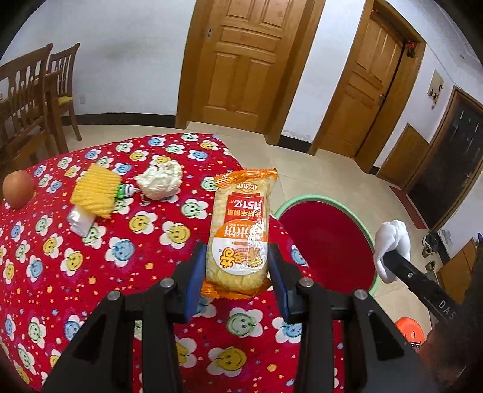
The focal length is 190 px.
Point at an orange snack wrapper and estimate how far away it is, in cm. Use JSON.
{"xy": [237, 267], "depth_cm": 10.3}
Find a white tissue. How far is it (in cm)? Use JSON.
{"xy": [160, 182], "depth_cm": 21.3}
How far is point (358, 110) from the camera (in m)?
1.639
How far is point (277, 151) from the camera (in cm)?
165.6
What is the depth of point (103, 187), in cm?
19.4
